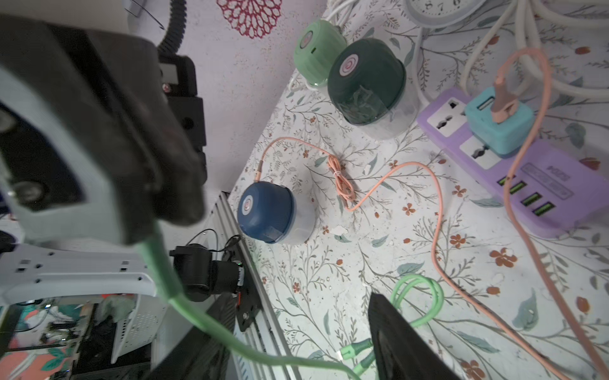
Is the purple power strip higher or lower than the gripper's aim point in the wrist camera, and by what distance? Give it in centimetres. Round it. Say it as you would aloud.
up: two centimetres

Could you work out how far sideways the hand needs to shift to line up with the teal adapter? Give it in centimetres. Round it. Say it as you would aloud.
right: fifteen centimetres

how far do I still have to push forward to be even with the teal adapter
Give it in centimetres. Round it. Say it as you would aloud.
ten centimetres

Across and up/down, how far is the light green grinder from where the TCP is pointing? Give it in centimetres. Round it. Say it as you would aloud.
right: two centimetres; up: twelve centimetres

What's the sideways correction so the jaws line up with the purple power strip? Give it in centimetres. Round it. Say it as you would aloud.
right: eighteen centimetres

How much approach distance remains between the fingertips and the purple power strip? Give it in centimetres. Round it. Say it as you would aloud.
ten centimetres

What distance is the light green grinder from the camera at? Give it in centimetres. Round it. Say it as you would aloud.
thirty-three centimetres

